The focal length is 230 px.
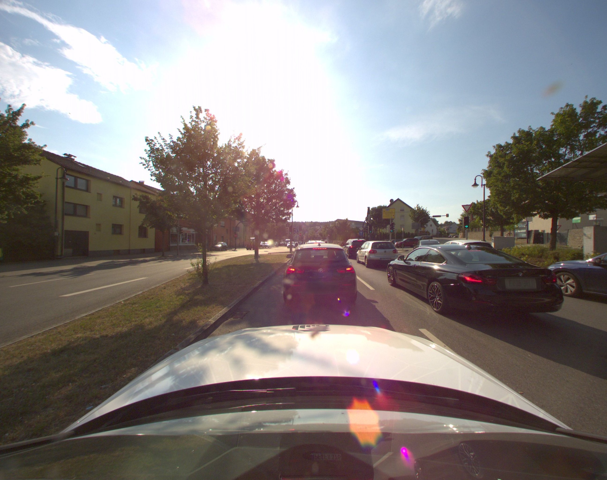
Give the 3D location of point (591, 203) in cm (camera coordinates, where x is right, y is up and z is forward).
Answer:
(1490, 184, 1194)

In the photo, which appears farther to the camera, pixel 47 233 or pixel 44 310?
pixel 47 233

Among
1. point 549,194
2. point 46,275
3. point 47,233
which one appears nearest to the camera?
point 46,275

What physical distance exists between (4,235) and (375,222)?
5209 centimetres

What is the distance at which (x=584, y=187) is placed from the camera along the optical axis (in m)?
11.5

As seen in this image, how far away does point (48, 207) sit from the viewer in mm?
17377

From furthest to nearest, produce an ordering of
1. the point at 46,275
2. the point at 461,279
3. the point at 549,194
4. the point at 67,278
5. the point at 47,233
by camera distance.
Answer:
1. the point at 47,233
2. the point at 549,194
3. the point at 46,275
4. the point at 67,278
5. the point at 461,279

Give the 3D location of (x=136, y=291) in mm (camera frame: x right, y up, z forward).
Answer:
(-5241, -1587, 6939)

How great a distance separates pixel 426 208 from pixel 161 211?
56878mm

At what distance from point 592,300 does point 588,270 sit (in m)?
0.71

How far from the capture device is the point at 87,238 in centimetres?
1975

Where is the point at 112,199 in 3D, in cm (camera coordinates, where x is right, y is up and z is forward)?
(-1897, 375, 2204)

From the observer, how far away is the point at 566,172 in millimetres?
9785

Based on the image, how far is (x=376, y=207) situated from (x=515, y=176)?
42235mm

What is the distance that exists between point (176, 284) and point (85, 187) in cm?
2046

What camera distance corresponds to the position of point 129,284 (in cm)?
793

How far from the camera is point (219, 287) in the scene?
6.74 metres

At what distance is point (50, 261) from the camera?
16291 millimetres

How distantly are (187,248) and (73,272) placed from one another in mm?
24741

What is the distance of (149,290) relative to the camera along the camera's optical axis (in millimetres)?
6609

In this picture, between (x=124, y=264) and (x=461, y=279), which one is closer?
(x=461, y=279)

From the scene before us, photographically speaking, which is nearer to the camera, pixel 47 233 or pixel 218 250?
pixel 47 233

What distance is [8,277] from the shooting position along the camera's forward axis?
410 inches
